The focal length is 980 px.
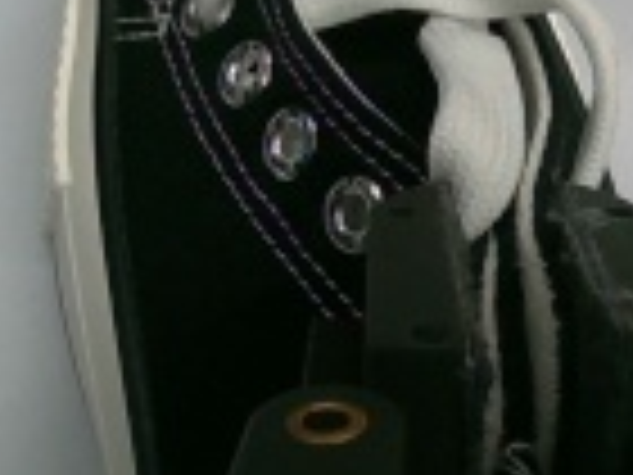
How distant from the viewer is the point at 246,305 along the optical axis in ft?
0.41

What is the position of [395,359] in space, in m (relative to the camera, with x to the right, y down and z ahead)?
(0.006, 0.009, 0.077)

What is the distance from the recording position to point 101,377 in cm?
14.0

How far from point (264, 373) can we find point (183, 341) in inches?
0.45

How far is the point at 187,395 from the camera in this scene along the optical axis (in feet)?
0.40

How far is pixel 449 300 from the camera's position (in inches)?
3.25

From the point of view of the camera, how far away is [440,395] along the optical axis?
76 millimetres

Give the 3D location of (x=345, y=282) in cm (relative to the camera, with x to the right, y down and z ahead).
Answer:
(0.4, 0.6, 12.3)

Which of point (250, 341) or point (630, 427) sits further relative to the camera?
point (250, 341)

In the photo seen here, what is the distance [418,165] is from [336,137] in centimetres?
1.1

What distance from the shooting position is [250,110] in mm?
135

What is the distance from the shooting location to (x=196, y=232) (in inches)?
5.12

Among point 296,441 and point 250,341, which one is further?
point 250,341

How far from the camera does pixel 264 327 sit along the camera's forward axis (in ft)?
0.41

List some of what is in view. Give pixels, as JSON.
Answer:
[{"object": "white laces", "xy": [477, 110]}]

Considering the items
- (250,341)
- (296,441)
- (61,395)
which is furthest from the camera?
(61,395)

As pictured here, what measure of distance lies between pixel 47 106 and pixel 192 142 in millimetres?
62

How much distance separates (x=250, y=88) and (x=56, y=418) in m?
0.06
